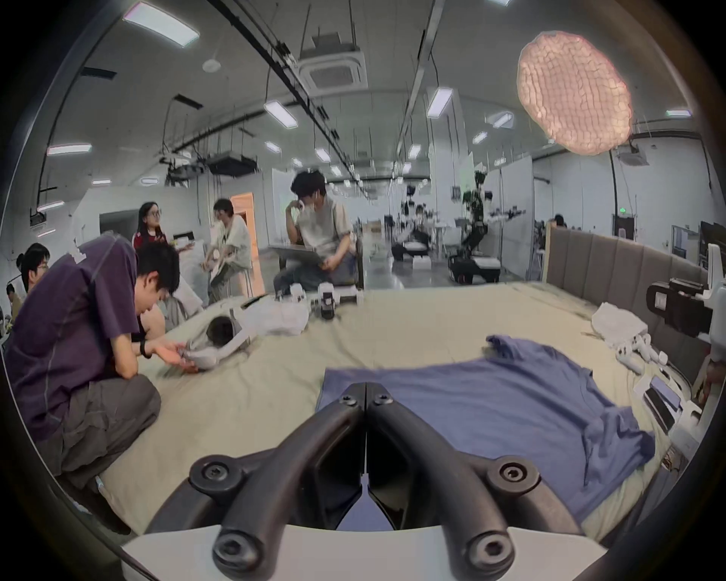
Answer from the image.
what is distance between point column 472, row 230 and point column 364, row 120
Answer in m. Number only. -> 5.77
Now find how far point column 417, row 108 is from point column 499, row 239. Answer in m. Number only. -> 4.81
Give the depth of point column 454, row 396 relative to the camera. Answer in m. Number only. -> 0.39
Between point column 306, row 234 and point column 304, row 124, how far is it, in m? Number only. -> 5.98
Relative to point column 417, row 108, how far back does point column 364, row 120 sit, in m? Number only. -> 0.85
